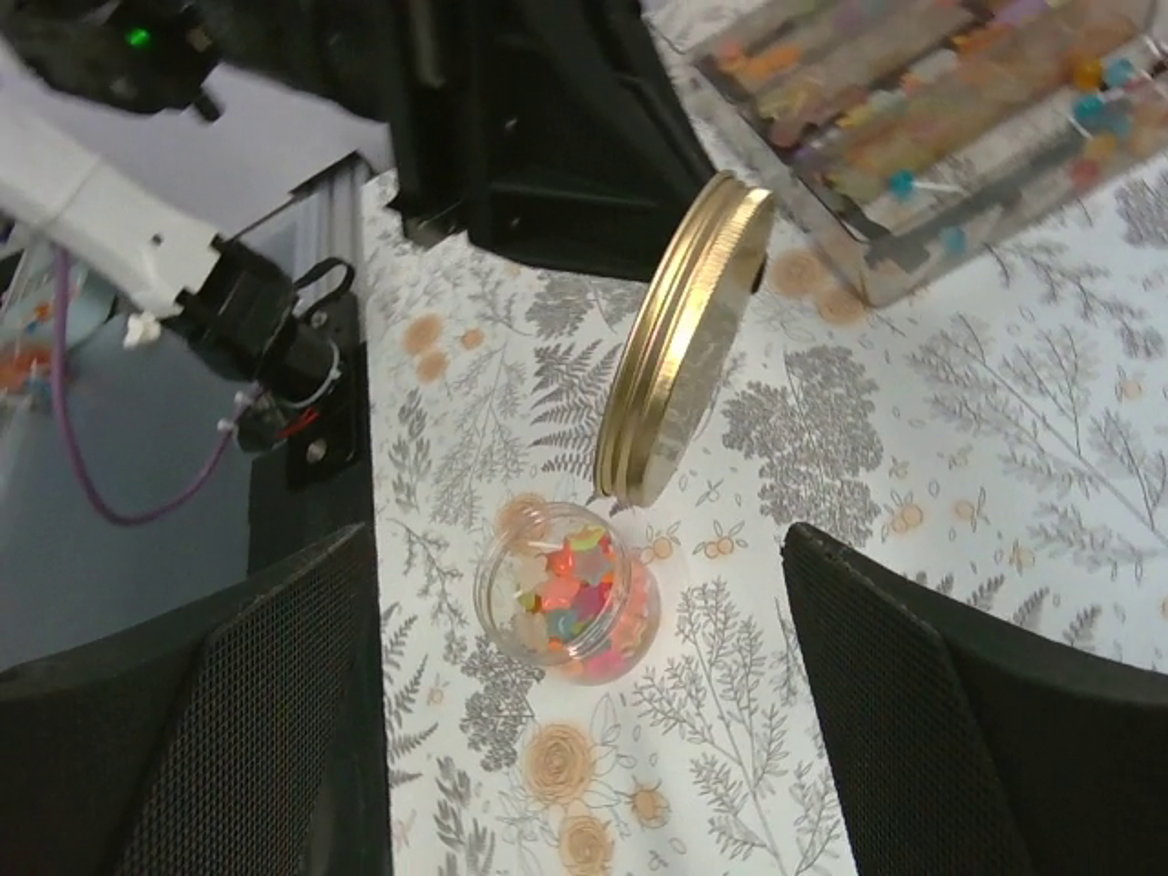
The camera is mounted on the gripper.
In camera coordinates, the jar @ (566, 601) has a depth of 36.9 cm.
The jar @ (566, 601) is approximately 10.4 cm in width.
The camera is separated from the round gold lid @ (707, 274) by 14.7 cm.
